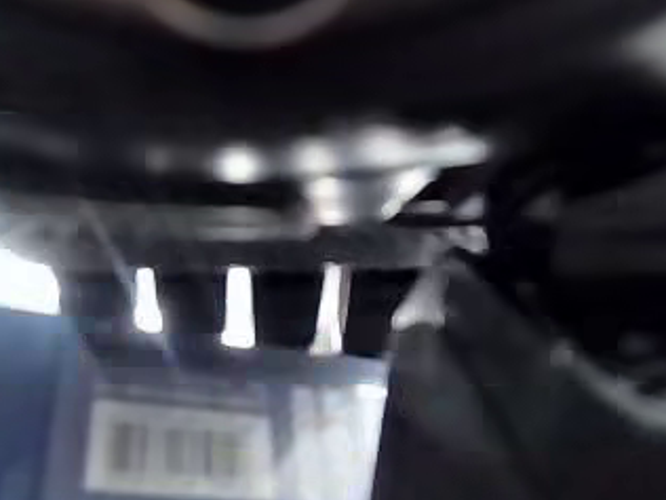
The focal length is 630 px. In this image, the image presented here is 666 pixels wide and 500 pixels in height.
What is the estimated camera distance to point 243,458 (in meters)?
0.074

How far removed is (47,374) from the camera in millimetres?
70

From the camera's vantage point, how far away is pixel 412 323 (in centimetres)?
6.2

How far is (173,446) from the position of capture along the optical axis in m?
0.071

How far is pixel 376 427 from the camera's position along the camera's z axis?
0.078 metres

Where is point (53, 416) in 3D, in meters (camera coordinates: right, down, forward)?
(-0.032, 0.019, 0.067)

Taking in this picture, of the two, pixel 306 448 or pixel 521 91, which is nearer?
pixel 521 91

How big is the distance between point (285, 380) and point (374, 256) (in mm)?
27

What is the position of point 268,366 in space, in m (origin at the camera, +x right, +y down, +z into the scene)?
(-0.009, 0.016, 0.085)

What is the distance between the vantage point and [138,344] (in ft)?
0.255

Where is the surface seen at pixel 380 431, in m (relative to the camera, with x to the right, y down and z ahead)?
(0.006, 0.021, 0.072)

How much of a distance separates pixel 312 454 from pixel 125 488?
24 millimetres

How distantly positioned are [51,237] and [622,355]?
52 mm

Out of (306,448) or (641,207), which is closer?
(641,207)

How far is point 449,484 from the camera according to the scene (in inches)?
2.34

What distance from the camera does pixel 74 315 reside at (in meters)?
0.080

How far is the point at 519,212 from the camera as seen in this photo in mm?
54

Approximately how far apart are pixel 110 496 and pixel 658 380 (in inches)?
2.12

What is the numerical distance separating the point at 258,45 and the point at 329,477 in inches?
1.99

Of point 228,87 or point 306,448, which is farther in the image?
point 306,448
